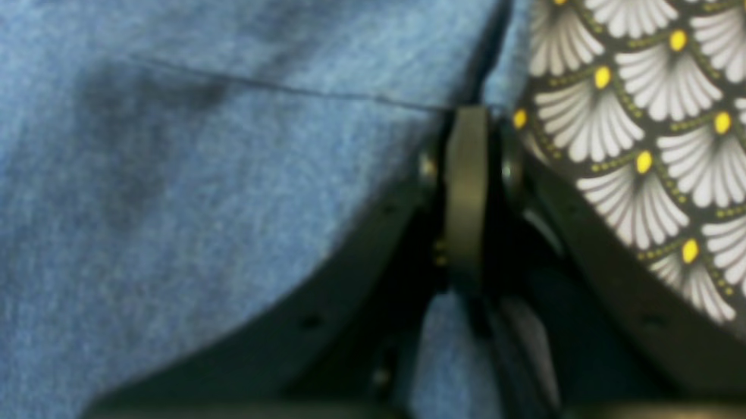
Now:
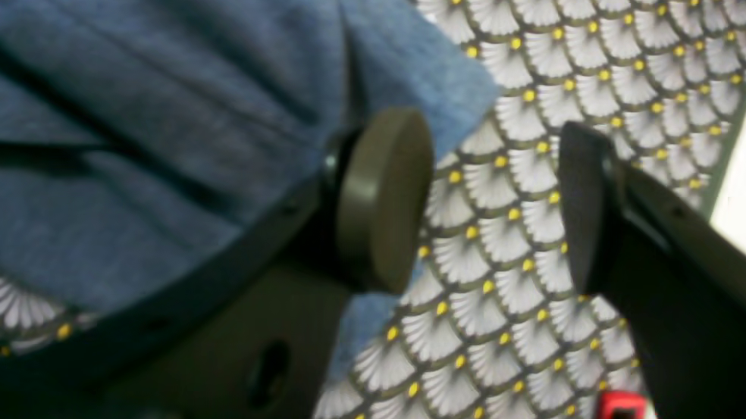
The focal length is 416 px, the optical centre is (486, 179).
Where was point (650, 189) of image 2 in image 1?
on the gripper
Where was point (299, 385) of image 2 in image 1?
on the gripper
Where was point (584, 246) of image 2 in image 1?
on the gripper
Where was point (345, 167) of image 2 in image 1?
on the gripper
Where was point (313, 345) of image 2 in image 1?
on the gripper
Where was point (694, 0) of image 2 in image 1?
out of view
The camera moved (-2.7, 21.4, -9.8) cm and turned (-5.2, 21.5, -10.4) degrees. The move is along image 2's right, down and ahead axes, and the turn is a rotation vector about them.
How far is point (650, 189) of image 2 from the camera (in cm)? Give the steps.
Match in image 1: it moves with the camera, so can't triangulate
Estimated depth ≈ 8.6 cm
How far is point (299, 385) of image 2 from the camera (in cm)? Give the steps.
Match in image 1: it moves with the camera, so can't triangulate
Estimated depth ≈ 7.8 cm
